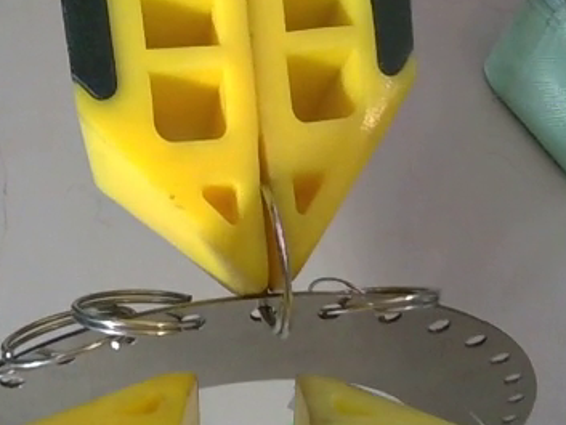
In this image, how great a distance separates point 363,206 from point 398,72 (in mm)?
288

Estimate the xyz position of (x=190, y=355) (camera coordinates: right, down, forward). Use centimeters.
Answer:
(-1.6, 2.4, 10.7)

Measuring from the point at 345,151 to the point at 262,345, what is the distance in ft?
0.121

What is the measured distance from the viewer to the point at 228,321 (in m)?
0.103

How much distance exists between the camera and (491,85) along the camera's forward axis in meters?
0.472

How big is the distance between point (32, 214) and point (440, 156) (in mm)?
256

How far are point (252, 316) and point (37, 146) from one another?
29.6cm

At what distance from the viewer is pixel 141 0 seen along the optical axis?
8.4cm

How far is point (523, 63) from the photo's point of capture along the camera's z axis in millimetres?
438

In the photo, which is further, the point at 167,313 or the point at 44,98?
the point at 44,98

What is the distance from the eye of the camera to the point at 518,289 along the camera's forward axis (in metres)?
0.365

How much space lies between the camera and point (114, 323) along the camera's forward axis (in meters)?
0.101

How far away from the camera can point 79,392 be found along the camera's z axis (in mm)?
110

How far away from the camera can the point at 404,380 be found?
12.3 centimetres

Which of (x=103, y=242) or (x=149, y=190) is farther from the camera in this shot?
(x=103, y=242)

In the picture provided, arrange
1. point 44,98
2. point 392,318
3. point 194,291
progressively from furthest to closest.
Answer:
1. point 44,98
2. point 194,291
3. point 392,318

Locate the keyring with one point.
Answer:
(420, 355)

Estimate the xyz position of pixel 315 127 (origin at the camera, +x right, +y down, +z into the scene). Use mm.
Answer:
(5, -12, 92)
